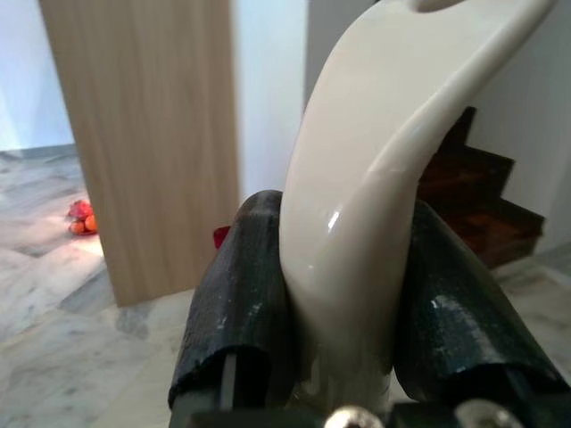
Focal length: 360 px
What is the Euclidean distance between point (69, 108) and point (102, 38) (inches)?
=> Approx. 7.6in.
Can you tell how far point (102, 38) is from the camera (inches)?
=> Approx. 34.9in.
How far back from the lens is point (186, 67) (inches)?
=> Approx. 38.2in.
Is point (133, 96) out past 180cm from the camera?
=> No.
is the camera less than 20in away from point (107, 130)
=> No.
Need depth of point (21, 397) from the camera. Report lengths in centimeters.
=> Approx. 92.8cm.
